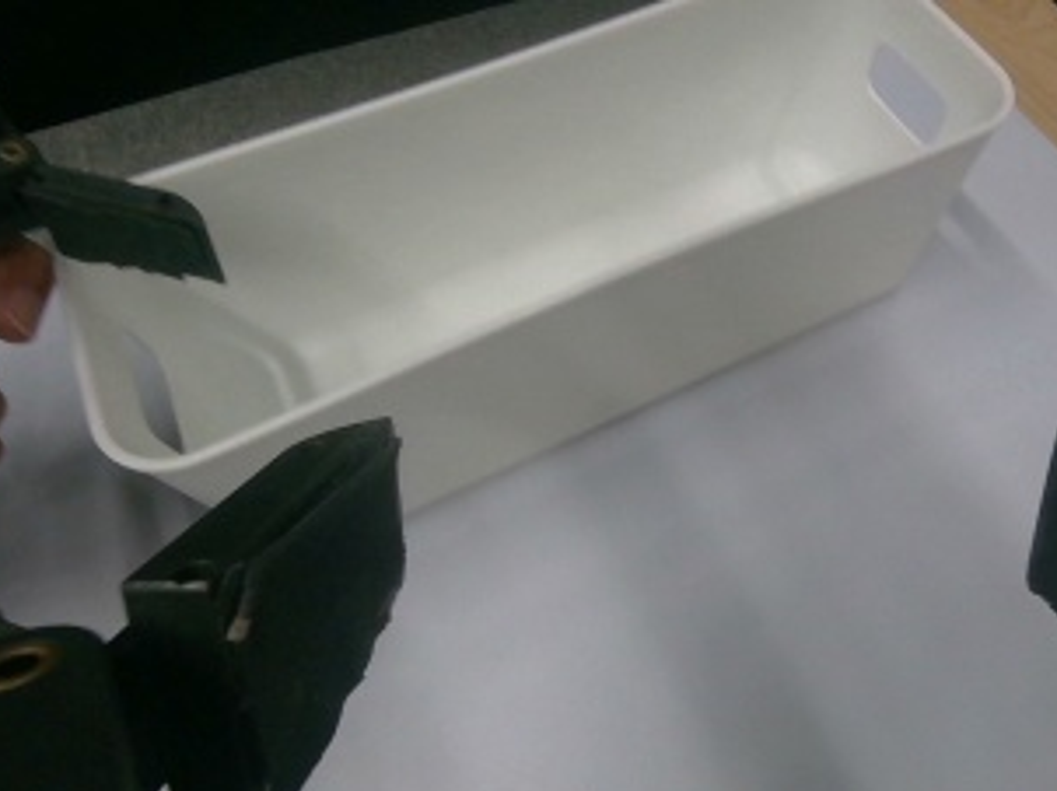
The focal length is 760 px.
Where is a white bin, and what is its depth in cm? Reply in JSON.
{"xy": [519, 243], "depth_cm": 31.3}
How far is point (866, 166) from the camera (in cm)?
30.8
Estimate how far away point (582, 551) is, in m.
0.267
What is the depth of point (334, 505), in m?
0.073
